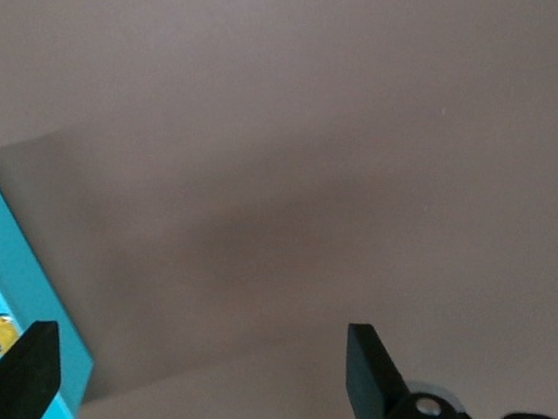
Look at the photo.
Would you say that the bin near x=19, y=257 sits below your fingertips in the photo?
no

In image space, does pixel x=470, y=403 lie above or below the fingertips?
below

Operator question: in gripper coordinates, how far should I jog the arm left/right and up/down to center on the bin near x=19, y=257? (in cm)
left 23.3 / down 9.3

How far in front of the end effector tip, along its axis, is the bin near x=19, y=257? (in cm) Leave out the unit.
37.1

